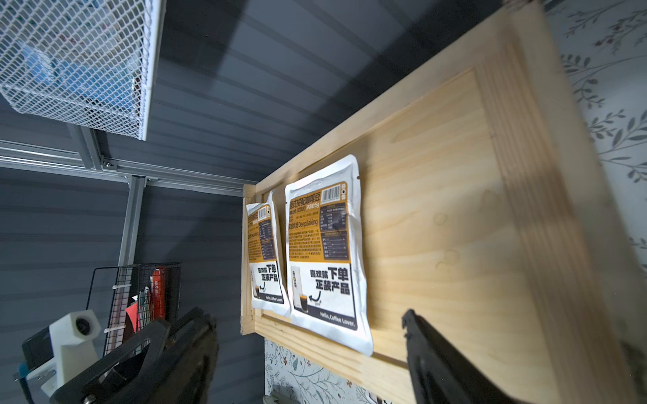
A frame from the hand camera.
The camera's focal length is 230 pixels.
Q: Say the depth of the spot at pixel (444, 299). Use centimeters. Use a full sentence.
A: In this image, the depth of the spot at pixel (444, 299) is roughly 11.8 centimeters.
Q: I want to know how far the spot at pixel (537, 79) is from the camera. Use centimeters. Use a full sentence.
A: The distance from the camera to the spot at pixel (537, 79) comes out to 9.4 centimeters.
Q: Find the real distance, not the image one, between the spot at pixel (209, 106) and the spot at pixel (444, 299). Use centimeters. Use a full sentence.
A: The actual distance between the spot at pixel (209, 106) and the spot at pixel (444, 299) is close to 49.0 centimeters.
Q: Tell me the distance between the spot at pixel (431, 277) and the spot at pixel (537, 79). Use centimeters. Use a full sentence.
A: The segment joining the spot at pixel (431, 277) and the spot at pixel (537, 79) has a length of 9.7 centimeters.
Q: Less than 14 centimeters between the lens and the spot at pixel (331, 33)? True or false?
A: False
